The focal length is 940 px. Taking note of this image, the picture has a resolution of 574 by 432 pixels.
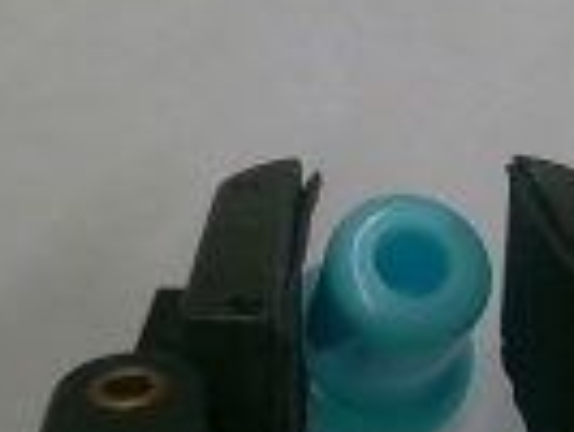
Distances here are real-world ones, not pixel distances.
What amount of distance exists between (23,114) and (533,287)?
8.7 centimetres

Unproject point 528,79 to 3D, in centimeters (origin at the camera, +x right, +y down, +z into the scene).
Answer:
(4.1, -2.3, 15.6)

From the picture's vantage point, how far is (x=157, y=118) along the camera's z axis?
14.5 cm

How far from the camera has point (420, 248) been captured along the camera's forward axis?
84 millimetres

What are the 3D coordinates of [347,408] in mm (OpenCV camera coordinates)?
(6, 19, 96)

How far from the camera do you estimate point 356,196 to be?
0.142 metres

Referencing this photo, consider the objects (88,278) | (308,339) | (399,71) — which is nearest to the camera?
(308,339)

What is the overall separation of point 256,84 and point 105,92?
0.024 metres

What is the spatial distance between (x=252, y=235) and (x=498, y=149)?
0.075 metres

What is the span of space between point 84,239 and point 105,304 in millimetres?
10

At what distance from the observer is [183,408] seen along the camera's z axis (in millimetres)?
67

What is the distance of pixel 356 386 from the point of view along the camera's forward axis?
91 mm

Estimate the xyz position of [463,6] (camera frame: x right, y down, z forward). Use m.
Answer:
(0.031, -0.037, 0.163)

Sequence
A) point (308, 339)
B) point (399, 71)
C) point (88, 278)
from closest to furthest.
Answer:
point (308, 339) < point (88, 278) < point (399, 71)

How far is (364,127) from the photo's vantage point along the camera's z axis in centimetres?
14.8

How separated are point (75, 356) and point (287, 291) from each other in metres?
0.056

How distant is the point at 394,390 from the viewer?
0.302 feet

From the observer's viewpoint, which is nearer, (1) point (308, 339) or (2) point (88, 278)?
(1) point (308, 339)

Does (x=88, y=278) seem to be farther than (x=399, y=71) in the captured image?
No

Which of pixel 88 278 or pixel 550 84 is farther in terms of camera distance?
pixel 550 84

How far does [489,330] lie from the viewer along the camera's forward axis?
4.79 inches

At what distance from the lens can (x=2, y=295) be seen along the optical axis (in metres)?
0.129
